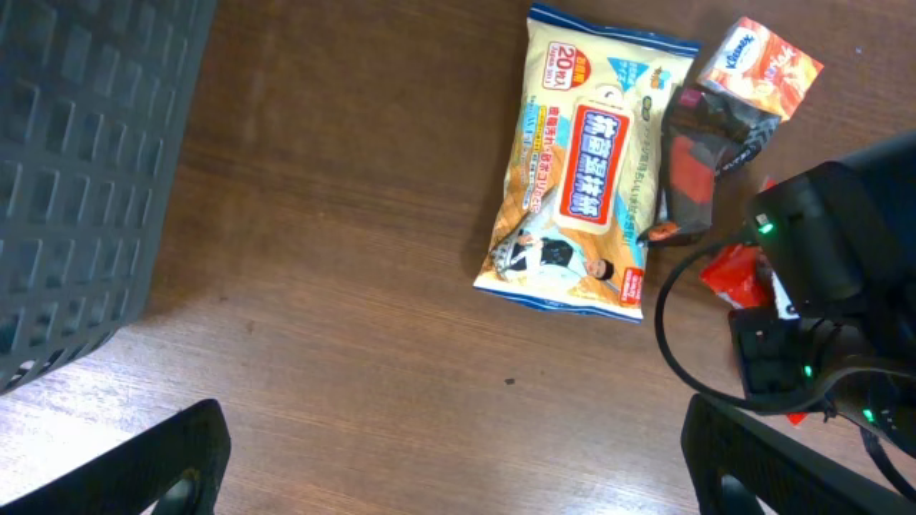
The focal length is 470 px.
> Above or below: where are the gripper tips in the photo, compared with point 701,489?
In the photo, the gripper tips are above point 701,489.
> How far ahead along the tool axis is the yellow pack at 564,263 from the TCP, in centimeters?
Around 24.1 centimeters forward.
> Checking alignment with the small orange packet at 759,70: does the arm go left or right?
Right, no doubt.
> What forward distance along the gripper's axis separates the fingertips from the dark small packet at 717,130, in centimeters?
29.6 centimeters forward.
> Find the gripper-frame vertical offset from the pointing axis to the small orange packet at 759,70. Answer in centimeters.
The up/down offset of the small orange packet at 759,70 from the tool axis, in the gripper's frame, is 4.6 centimeters up.
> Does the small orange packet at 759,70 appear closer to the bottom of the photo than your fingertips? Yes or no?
No.
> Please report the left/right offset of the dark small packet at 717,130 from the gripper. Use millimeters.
For the dark small packet at 717,130: 201 millimeters to the right.
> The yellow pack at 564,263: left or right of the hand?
Right, I think.
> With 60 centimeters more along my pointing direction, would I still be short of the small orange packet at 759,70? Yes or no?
no
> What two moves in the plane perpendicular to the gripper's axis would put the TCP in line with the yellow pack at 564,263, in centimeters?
To center the yellow pack at 564,263 on the tool axis, the gripper moves 7.9 centimeters to the right and 8.5 centimeters down.
